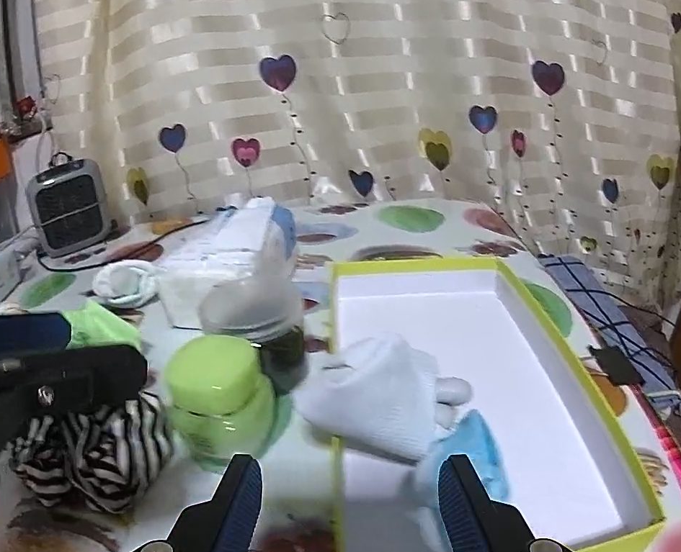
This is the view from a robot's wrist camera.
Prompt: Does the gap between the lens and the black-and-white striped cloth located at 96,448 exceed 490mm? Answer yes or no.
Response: No

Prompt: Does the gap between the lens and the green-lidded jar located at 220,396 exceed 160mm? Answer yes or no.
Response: Yes

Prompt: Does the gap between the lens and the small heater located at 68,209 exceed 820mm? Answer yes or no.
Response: No

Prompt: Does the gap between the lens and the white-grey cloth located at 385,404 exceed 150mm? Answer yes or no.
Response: Yes

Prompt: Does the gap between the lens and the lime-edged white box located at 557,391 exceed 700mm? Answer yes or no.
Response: No

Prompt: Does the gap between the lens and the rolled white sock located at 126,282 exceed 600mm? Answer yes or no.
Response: No

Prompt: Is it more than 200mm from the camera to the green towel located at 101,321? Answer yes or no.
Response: Yes

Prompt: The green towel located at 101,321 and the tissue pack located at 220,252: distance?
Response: About 109mm

